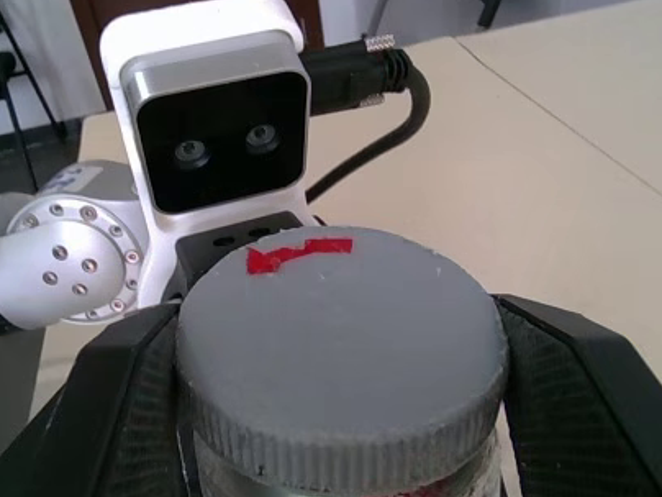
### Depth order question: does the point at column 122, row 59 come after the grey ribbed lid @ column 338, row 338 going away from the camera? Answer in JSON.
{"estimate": true}

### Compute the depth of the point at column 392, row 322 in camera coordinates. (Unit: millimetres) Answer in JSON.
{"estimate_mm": 93}

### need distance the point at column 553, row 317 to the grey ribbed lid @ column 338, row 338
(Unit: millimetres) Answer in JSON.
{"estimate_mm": 30}

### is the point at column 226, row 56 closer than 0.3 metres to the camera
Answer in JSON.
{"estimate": true}

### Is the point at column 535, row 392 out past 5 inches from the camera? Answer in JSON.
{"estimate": false}

